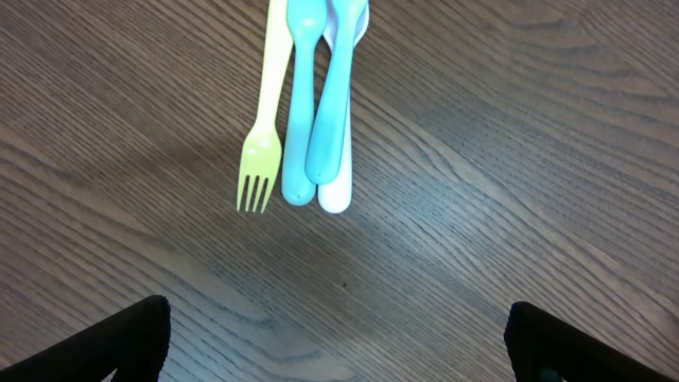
the yellow fork horizontal side vs hand: left
fingertips to the spoon seen at 335,191 along approach axis: 13.0 cm
gripper lateral delta to the spoon seen at 335,191: left: 0.3 cm
axial distance tip to the yellow fork: 14.0 cm
